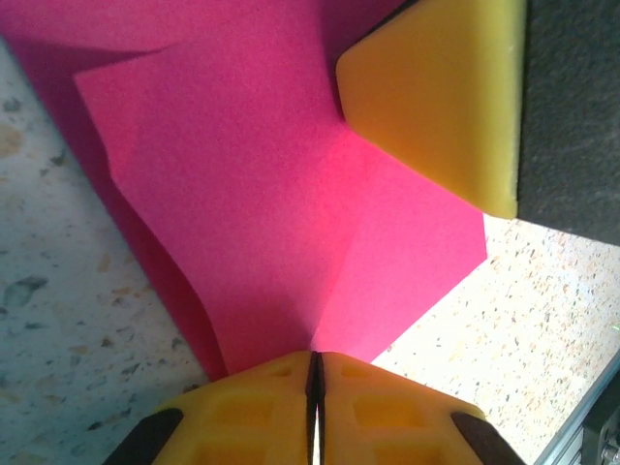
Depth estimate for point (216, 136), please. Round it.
roughly 3 inches

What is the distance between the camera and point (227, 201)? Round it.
roughly 3 inches

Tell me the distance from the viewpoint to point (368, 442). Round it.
roughly 2 inches

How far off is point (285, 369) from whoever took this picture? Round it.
roughly 3 inches

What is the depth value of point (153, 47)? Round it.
roughly 2 inches

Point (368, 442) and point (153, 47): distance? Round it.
roughly 3 inches

